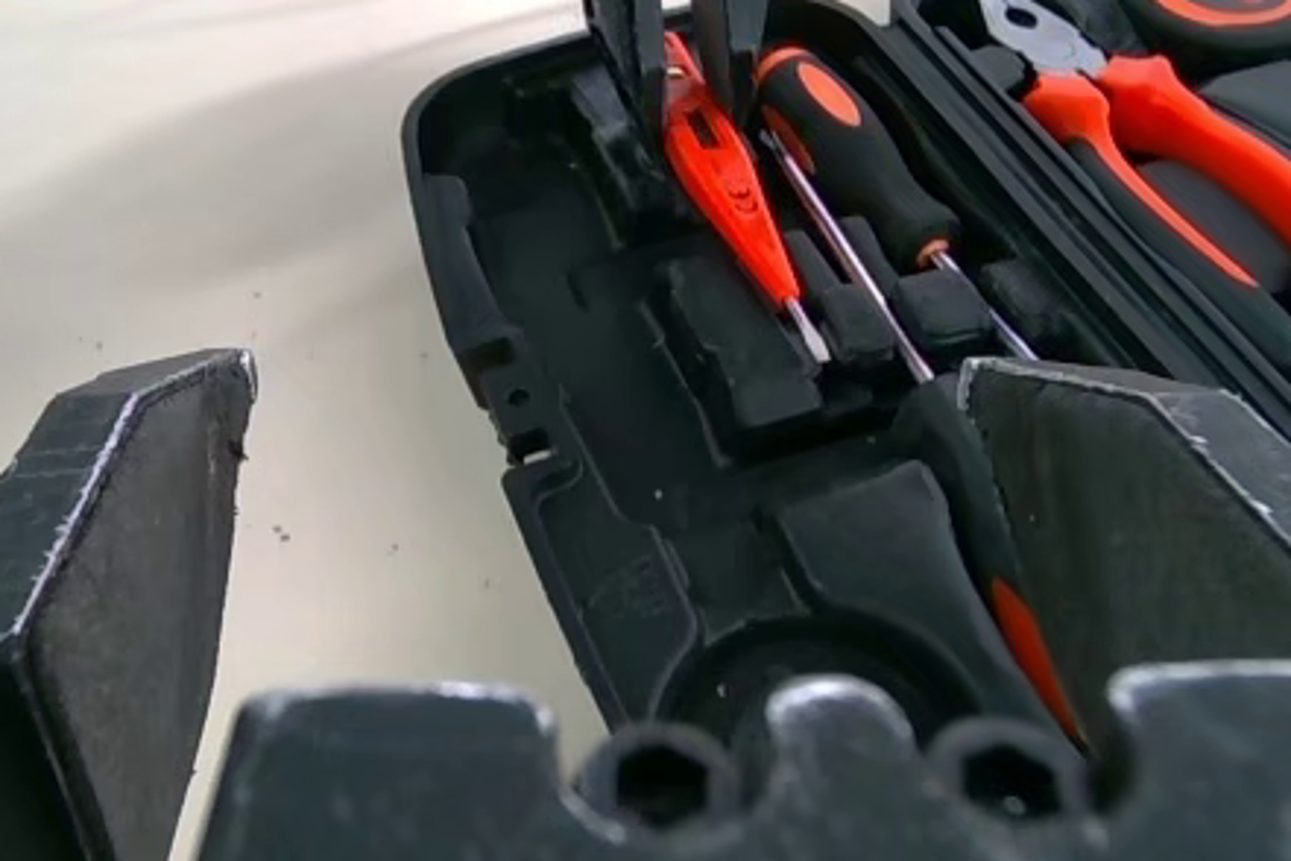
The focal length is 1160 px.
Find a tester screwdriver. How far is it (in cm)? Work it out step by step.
Pixel: (818, 112)
Edge pixels: (831, 204), (898, 150)
Size in pixels = sqrt((898 - 831)^2 + (204 - 150)^2) = 86 px
Physical size ≈ 2.2 cm
Depth = focal length * physical size / size in pixels = 1160 * 2.2 / 86 = 29.7 cm
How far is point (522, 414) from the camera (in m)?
0.242
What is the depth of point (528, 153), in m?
0.328
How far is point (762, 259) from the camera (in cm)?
26.9
